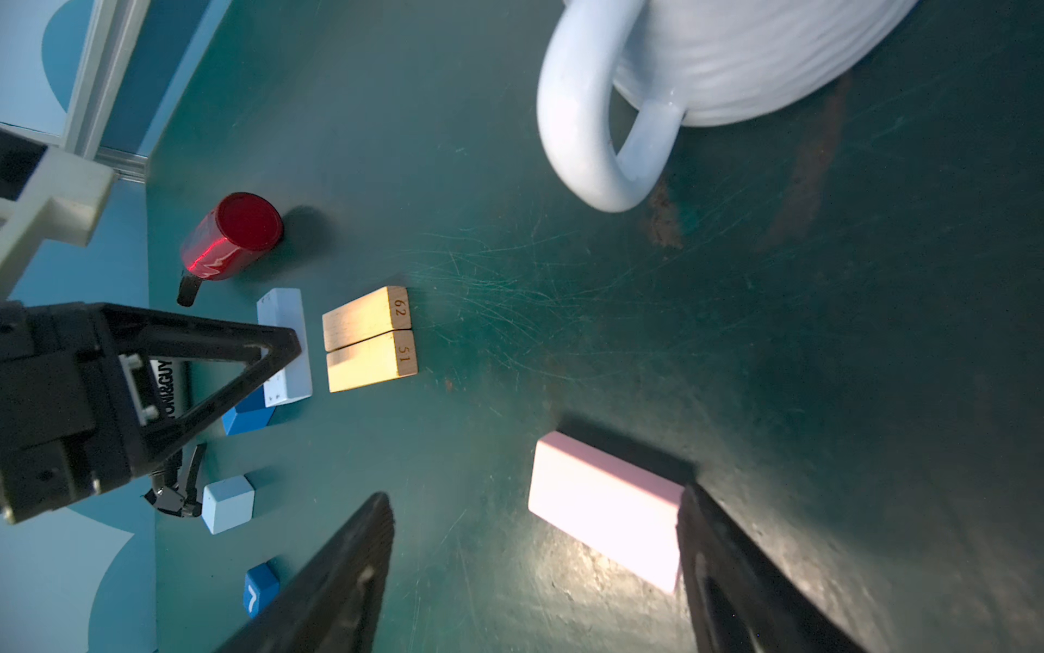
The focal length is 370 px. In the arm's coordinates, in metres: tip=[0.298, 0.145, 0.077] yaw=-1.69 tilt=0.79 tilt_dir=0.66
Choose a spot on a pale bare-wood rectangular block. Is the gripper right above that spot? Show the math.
Pale bare-wood rectangular block: at (378, 359)
Going straight down, the gripper lands at: (617, 441)
Error right in the picture ≈ -0.139 m
Error up in the picture ≈ 0.027 m
Picture right, in the arm's axes = (cos(yaw), sin(yaw)) = (cos(-1.69), sin(-1.69)) = (-0.119, -0.993)
Picture up, in the arm's axes = (-sin(yaw), cos(yaw)) = (0.993, -0.119)
Move = error right × picture right + error up × picture up = -0.139 × (-0.119, -0.993) + 0.027 × (0.993, -0.119) = (0.043, 0.135) m
Target = tip + move = (0.298, 0.145) + (0.043, 0.135) = (0.341, 0.280) m
Length of the move = √(0.043² + 0.135²) = 0.142 m
Lined up (within 0.02 m)? 0.142 ≥ 0.02, so no
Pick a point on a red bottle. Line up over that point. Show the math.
Red bottle: at (237, 232)
Going straight down, the gripper lands at: (617, 441)
Error right in the picture ≈ -0.298 m
Error up in the picture ≈ 0.115 m
Picture right, in the arm's axes = (cos(yaw), sin(yaw)) = (cos(-1.69), sin(-1.69)) = (-0.119, -0.993)
Picture up, in the arm's axes = (-sin(yaw), cos(yaw)) = (0.993, -0.119)
Move = error right × picture right + error up × picture up = -0.298 × (-0.119, -0.993) + 0.115 × (0.993, -0.119) = (0.150, 0.282) m
Target = tip + move = (0.298, 0.145) + (0.150, 0.282) = (0.448, 0.427) m
Length of the move = √(0.150² + 0.282²) = 0.319 m
Lined up already (within 0.02 m)? 0.319 ≥ 0.02, so no
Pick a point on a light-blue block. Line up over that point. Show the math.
Light-blue block: at (226, 495)
Going straight down, the gripper lands at: (617, 441)
Error right in the picture ≈ -0.360 m
Error up in the picture ≈ -0.097 m
Picture right, in the arm's axes = (cos(yaw), sin(yaw)) = (cos(-1.69), sin(-1.69)) = (-0.119, -0.993)
Picture up, in the arm's axes = (-sin(yaw), cos(yaw)) = (0.993, -0.119)
Move = error right × picture right + error up × picture up = -0.360 × (-0.119, -0.993) + (-0.097) × (0.993, -0.119) = (-0.053, 0.369) m
Target = tip + move = (0.298, 0.145) + (-0.053, 0.369) = (0.245, 0.514) m
Length of the move = √((-0.053)² + 0.369²) = 0.373 m
Lined up already (within 0.02 m)? 0.373 ≥ 0.02, so no
